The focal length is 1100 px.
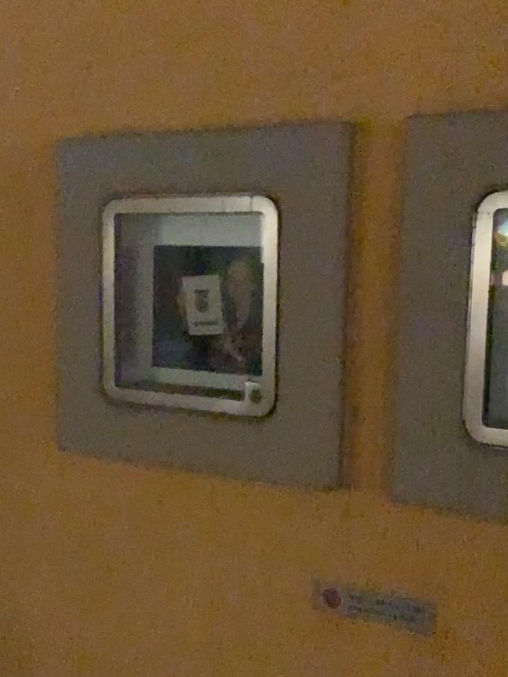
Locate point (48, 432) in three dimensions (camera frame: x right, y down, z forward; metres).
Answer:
(-0.48, 0.22, 2.53)

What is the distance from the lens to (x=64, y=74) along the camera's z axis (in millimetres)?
2431

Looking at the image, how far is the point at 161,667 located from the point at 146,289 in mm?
842

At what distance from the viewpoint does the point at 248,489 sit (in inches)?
88.6

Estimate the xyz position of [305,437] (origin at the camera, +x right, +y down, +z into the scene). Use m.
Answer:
(0.10, 0.19, 2.14)

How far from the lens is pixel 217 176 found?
2.18 metres

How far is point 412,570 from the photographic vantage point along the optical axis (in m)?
2.09

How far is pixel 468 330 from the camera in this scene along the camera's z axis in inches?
77.4

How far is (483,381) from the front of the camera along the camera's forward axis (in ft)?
6.64

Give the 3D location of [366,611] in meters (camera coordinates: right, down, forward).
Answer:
(0.22, 0.53, 2.14)

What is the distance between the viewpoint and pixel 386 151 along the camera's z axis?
205 centimetres

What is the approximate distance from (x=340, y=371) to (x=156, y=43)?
2.59ft

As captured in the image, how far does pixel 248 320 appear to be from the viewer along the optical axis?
2280 mm

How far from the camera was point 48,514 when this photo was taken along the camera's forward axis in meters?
2.56

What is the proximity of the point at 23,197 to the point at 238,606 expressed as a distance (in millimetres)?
1039
